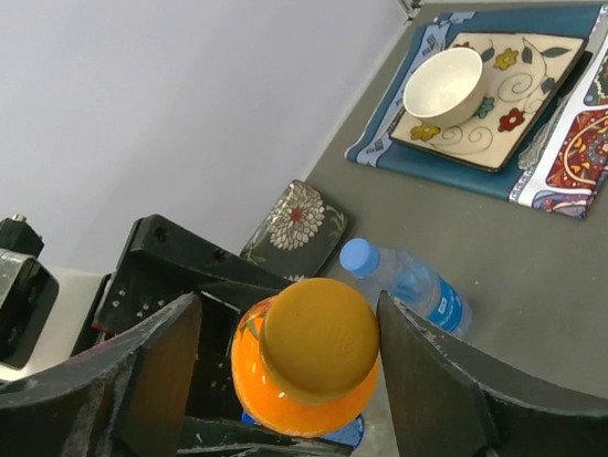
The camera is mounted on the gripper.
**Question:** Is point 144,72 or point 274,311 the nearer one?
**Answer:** point 274,311

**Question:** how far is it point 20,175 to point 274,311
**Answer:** 665 millimeters

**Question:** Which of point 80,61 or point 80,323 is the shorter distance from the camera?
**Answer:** point 80,323

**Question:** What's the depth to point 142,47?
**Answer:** 672 millimeters

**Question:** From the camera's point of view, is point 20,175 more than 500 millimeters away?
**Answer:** yes

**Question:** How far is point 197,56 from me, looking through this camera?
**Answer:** 722 millimeters

